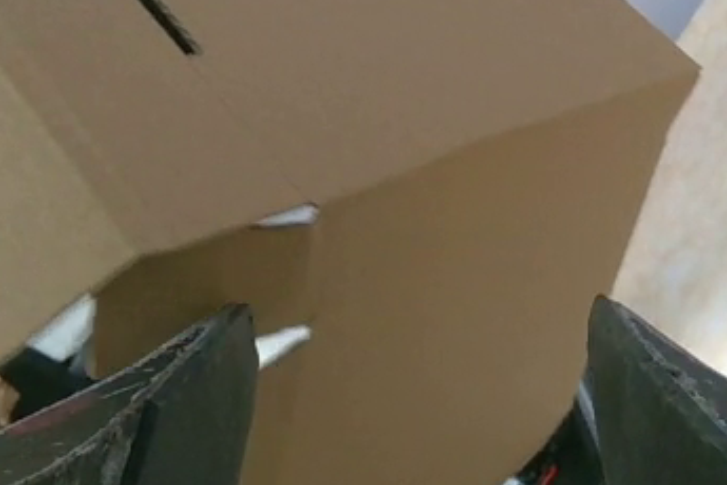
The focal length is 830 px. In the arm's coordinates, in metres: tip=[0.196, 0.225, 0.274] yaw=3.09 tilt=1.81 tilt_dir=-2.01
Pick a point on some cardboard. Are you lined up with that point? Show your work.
Cardboard: pixel (409, 66)
Where the gripper would land if lowered vertically: (423, 317)
Gap right in the picture ≈ 0.022 m
Gap up in the picture ≈ 0.065 m
Picture right, in the arm's axes = (cos(yaw), sin(yaw)) = (cos(3.09), sin(3.09)) = (-0.999, 0.052)
Picture up, in the arm's axes = (-sin(yaw), cos(yaw)) = (-0.052, -0.999)
Move = gap right × picture right + gap up × picture up = 0.022 × (-0.999, 0.052) + 0.065 × (-0.052, -0.999) = (-0.025, -0.064) m
Goal = tip + move = (0.196, 0.225) + (-0.025, -0.064) = (0.171, 0.161) m
Length of the move = √((-0.025)² + (-0.064)²) = 0.069 m
Lined up (within 0.02 m)? 0.069 ≥ 0.02, so no
